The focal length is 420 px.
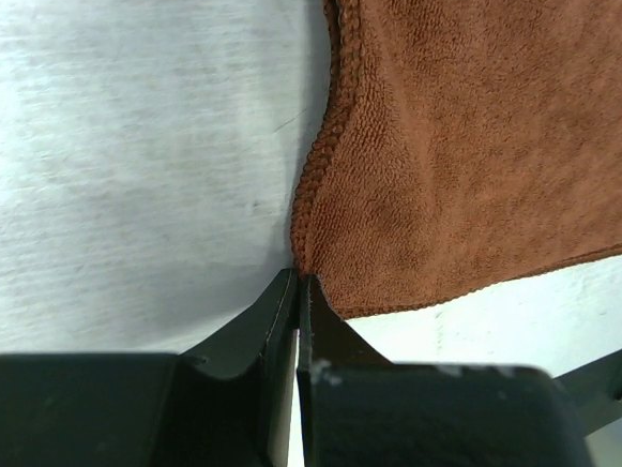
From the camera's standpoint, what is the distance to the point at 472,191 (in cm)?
16.4

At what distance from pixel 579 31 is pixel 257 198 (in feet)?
0.41

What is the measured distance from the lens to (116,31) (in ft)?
0.31

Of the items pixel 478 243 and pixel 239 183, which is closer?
pixel 239 183

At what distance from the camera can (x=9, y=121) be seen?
9.5 cm

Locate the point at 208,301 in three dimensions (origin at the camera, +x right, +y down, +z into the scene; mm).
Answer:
(-35, 23, 143)

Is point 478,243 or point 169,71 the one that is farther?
point 478,243

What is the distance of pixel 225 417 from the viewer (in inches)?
1.92

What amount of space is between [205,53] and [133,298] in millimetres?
76

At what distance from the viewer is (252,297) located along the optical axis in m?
0.15

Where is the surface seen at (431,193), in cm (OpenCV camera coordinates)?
(4.4, -1.5, 15.4)

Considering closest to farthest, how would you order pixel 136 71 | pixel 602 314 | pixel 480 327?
pixel 136 71
pixel 480 327
pixel 602 314

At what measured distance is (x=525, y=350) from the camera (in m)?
0.26

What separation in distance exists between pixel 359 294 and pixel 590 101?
11.9 centimetres

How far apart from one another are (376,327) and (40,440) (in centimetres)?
16.7

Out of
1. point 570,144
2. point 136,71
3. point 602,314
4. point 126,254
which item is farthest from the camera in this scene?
point 602,314

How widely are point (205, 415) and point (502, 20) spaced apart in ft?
0.46

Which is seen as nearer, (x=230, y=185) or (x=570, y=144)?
(x=230, y=185)

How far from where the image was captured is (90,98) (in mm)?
99

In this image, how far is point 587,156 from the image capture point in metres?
0.18

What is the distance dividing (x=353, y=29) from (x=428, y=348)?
16.0 cm

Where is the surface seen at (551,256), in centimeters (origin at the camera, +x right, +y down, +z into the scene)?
(12.3, 1.2, 21.3)

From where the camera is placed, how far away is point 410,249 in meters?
0.16
